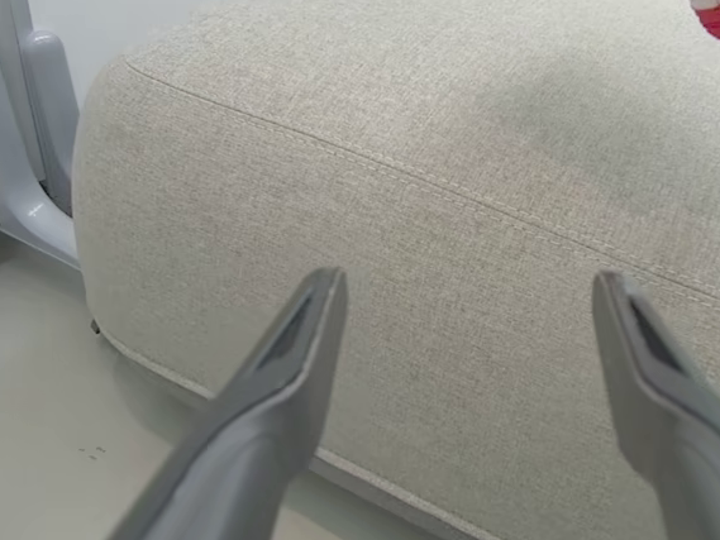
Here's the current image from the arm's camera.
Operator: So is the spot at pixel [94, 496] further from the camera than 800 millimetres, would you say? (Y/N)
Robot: N
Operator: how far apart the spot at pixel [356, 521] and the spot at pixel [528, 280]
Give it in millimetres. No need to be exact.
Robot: 311
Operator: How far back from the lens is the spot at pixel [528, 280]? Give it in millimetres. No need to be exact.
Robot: 297
